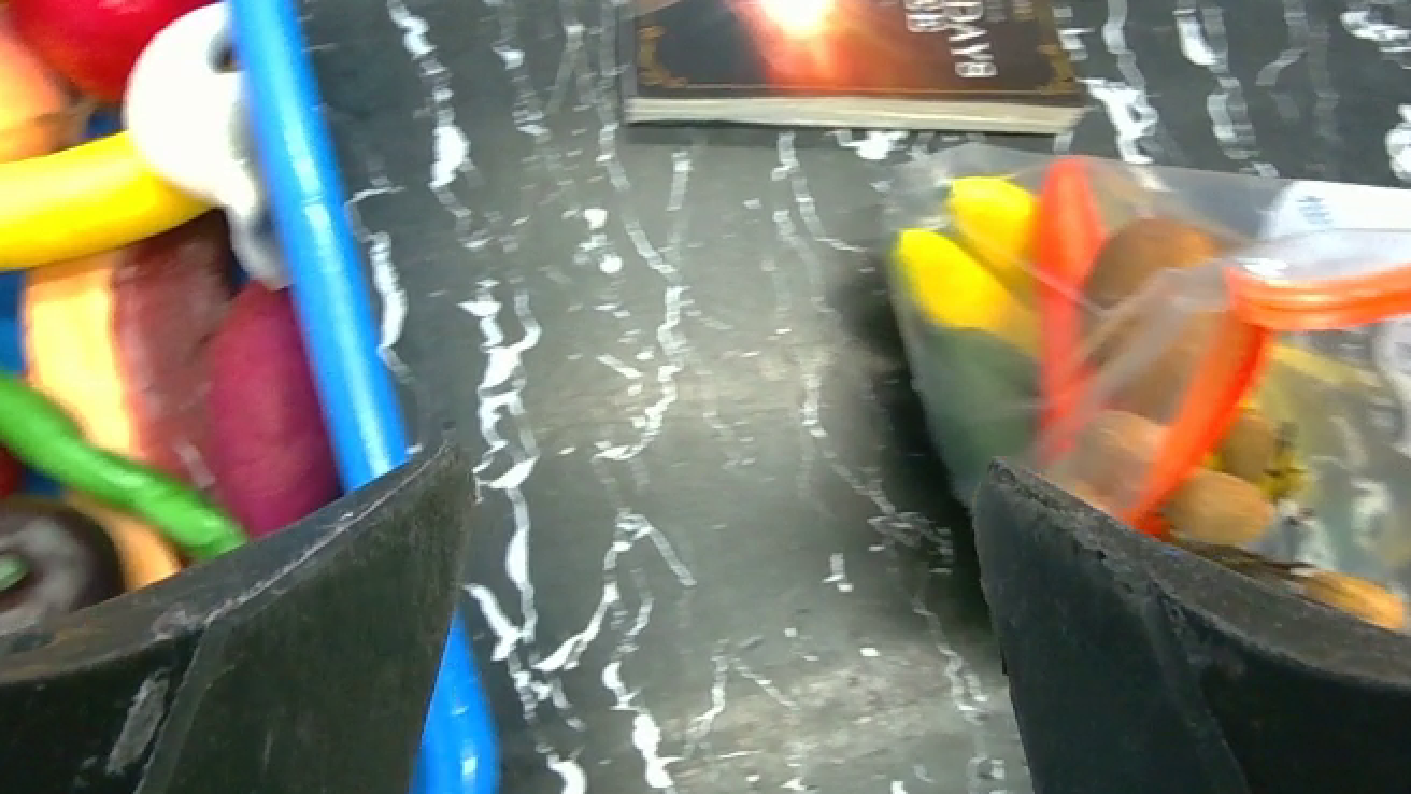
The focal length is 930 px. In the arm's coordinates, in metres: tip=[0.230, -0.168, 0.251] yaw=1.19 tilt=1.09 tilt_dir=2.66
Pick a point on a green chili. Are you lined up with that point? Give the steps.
Green chili: at (16, 412)
Spot straight below the gripper: (634, 524)
Gap right in the image ~ -0.210 m
Gap up in the image ~ 0.034 m
Image right, in the arm's axes = (cos(yaw), sin(yaw)) = (cos(1.19), sin(1.19)) = (0.372, 0.928)
Image up, in the arm's axes = (-sin(yaw), cos(yaw)) = (-0.928, 0.372)
Move = gap right * image right + gap up * image up = -0.210 * (0.372, 0.928) + 0.034 * (-0.928, 0.372) = (-0.110, -0.182) m
Goal = tip + move = (0.230, -0.168) + (-0.110, -0.182) = (0.120, -0.350) m
Length of the move = sqrt((-0.110)**2 + (-0.182)**2) = 0.213 m
Lined up (within 0.02 m)? 0.213 >= 0.02, so no
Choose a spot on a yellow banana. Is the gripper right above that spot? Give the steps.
Yellow banana: at (16, 214)
Spot straight below the gripper: (634, 524)
Gap right in the image ~ -0.214 m
Gap up in the image ~ 0.101 m
Image right, in the arm's axes = (cos(yaw), sin(yaw)) = (cos(1.19), sin(1.19)) = (0.372, 0.928)
Image up, in the arm's axes = (-sin(yaw), cos(yaw)) = (-0.928, 0.372)
Move = gap right * image right + gap up * image up = -0.214 * (0.372, 0.928) + 0.101 * (-0.928, 0.372) = (-0.173, -0.161) m
Goal = tip + move = (0.230, -0.168) + (-0.173, -0.161) = (0.057, -0.329) m
Length of the move = sqrt((-0.173)**2 + (-0.161)**2) = 0.236 m
Lined up (within 0.02 m)? 0.236 >= 0.02, so no
